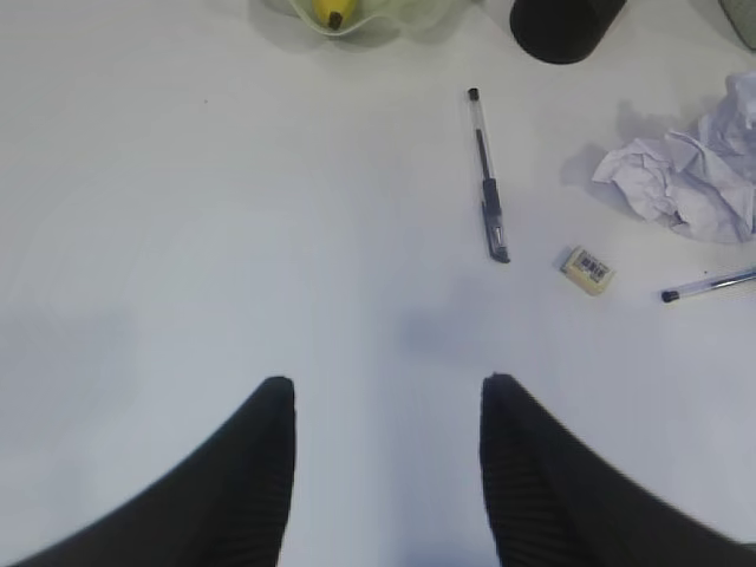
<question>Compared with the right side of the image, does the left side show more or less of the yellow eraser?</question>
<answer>less</answer>
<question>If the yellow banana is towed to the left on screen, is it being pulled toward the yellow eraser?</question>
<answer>no</answer>
